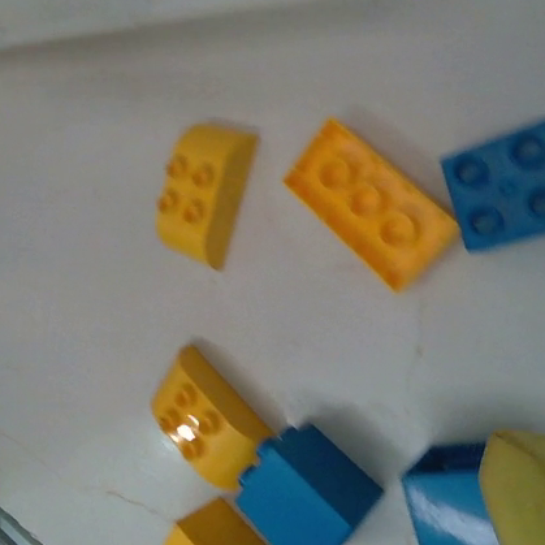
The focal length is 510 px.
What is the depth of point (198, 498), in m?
0.250
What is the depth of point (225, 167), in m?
0.216
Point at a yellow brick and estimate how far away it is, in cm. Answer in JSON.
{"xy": [206, 419], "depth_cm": 21.8}
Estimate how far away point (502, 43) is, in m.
0.166
